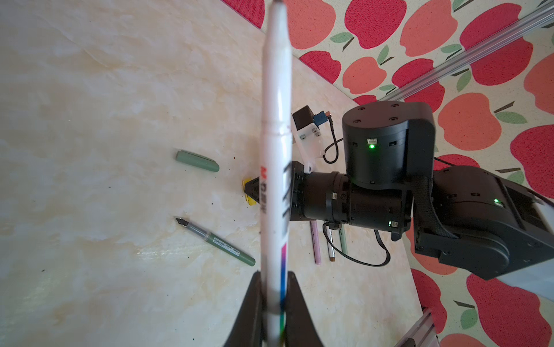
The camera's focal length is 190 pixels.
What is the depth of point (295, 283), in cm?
8.2
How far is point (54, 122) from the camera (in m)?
0.191
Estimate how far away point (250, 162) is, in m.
0.337
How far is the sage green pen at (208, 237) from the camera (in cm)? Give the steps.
Physical size ≈ 12.2 cm
Endpoints: (175, 218), (255, 263)
Size in the image = sqrt((255 - 175)^2 + (263 - 218)^2) = 92 px
Distance = focal length * physical size / size in the image = 190 * 12.2 / 92 = 25.2 cm
